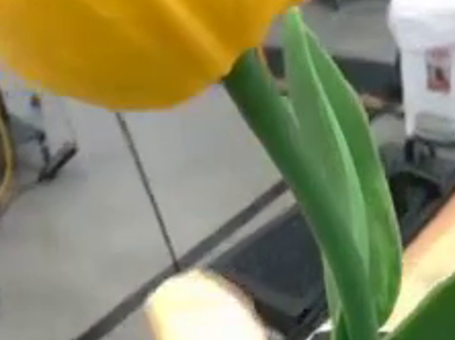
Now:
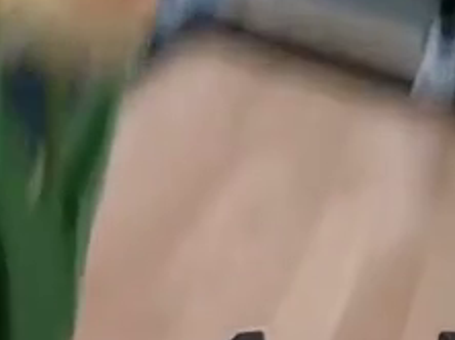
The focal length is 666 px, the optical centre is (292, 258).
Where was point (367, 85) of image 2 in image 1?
out of view
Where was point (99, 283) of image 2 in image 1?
out of view
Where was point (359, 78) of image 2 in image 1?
out of view
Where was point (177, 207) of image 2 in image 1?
out of view
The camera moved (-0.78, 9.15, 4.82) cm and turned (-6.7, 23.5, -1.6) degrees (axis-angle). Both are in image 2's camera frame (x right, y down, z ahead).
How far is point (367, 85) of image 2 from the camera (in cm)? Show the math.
Match in image 1: out of view, so can't triangulate
Depth by eye ≈ 77.7 cm
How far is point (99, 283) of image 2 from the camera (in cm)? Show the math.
Match in image 1: out of view, so can't triangulate
Depth by eye ≈ 47.3 cm
